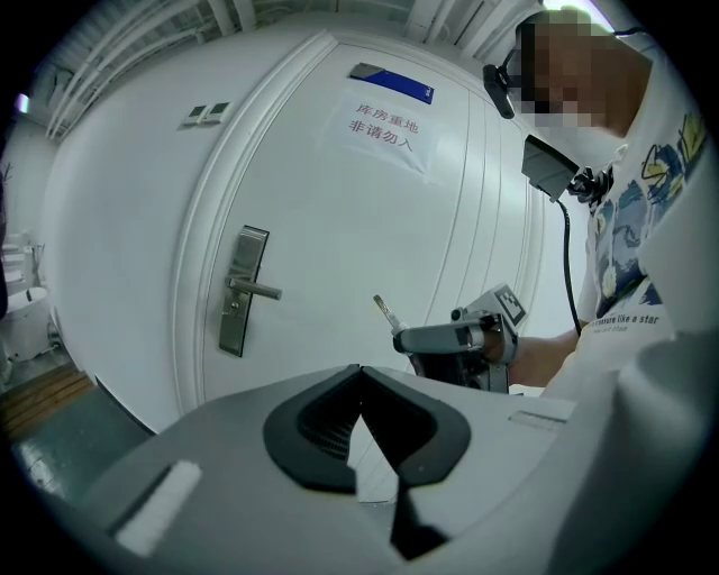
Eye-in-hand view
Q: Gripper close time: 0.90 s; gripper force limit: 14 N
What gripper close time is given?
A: 0.90 s
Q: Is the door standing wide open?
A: No, the door is closed.
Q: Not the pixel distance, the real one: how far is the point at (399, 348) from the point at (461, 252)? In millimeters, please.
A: Estimated: 373 millimetres.
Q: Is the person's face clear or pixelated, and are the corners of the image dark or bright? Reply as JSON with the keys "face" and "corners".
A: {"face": "pixelated", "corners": "dark"}
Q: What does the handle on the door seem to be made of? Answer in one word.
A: Metal
